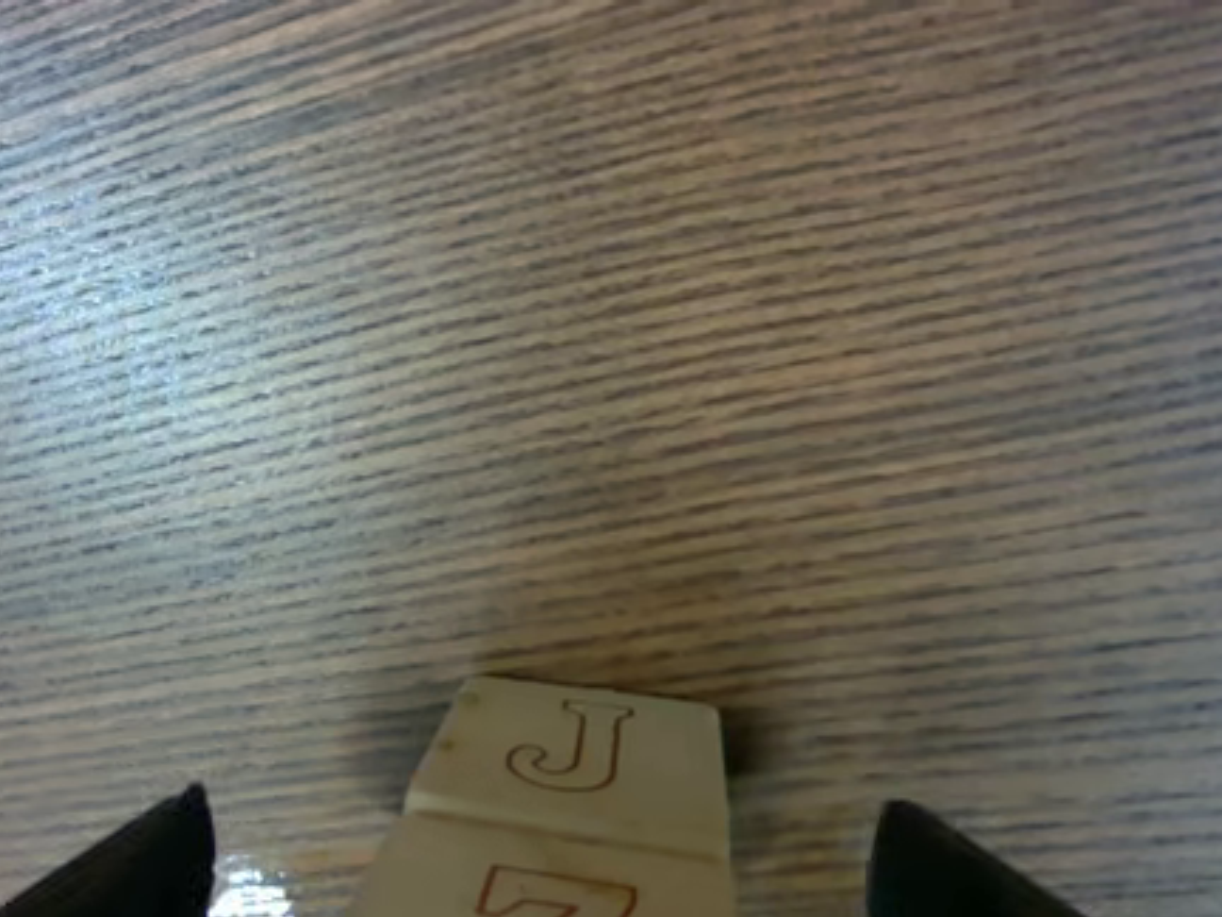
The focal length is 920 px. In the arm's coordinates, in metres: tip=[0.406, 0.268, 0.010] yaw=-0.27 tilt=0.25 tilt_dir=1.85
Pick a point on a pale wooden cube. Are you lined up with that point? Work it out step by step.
Pale wooden cube: at (558, 759)
Where the gripper would land: (538, 844)
Gap right in the image ≈ 0.002 m
Gap up in the image ≈ 0.008 m
Image right, in the arm's axes = (cos(yaw), sin(yaw)) = (cos(-0.27), sin(-0.27)) = (0.964, -0.267)
Image up, in the arm's axes = (-sin(yaw), cos(yaw)) = (0.267, 0.964)
Move = gap right * image right + gap up * image up = 0.002 * (0.964, -0.267) + 0.008 * (0.267, 0.964) = (0.004, 0.007) m
New position = tip + move = (0.406, 0.268) + (0.004, 0.007) = (0.410, 0.275) m
Length of the move = sqrt(0.004^2 + 0.007^2) = 0.008 m
Lined up (within 0.02 m)? 0.008 < 0.02, so yes
